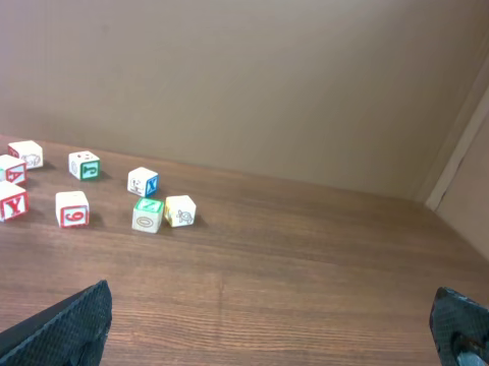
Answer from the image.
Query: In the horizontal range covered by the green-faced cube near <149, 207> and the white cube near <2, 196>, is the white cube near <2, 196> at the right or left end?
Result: left
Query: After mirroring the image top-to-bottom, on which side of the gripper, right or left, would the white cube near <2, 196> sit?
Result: left
